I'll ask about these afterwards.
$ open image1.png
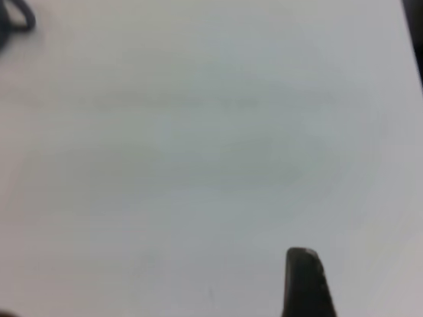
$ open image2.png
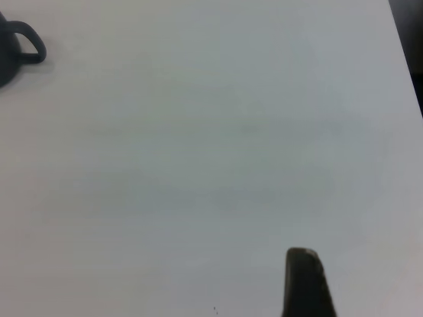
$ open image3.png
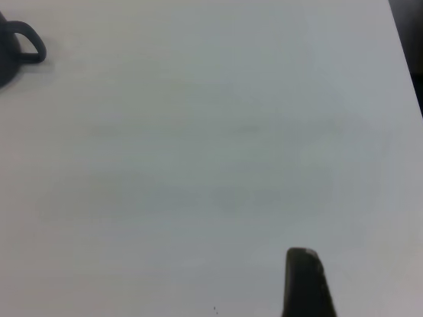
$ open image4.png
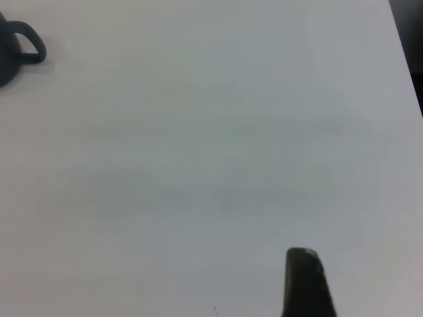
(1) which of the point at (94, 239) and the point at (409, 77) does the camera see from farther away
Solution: The point at (409, 77).
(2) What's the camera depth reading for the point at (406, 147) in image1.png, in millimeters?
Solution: ~517 millimeters.
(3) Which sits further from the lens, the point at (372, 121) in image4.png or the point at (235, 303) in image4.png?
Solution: The point at (372, 121) in image4.png.
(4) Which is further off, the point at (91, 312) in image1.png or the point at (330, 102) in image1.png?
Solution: The point at (330, 102) in image1.png.
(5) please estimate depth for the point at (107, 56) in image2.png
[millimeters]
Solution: ~595 millimeters.
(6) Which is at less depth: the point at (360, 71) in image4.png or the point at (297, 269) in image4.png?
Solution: The point at (297, 269) in image4.png.
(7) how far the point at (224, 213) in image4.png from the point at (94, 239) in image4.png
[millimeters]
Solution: ~137 millimeters.
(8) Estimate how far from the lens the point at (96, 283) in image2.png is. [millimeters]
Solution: ~460 millimeters.
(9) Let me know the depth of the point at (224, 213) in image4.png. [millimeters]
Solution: ~494 millimeters.
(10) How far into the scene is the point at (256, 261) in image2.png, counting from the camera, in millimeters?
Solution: ~471 millimeters.
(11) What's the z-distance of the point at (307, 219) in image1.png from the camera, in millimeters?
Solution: ~481 millimeters.
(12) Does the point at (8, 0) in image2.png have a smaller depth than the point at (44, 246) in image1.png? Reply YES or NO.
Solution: NO.
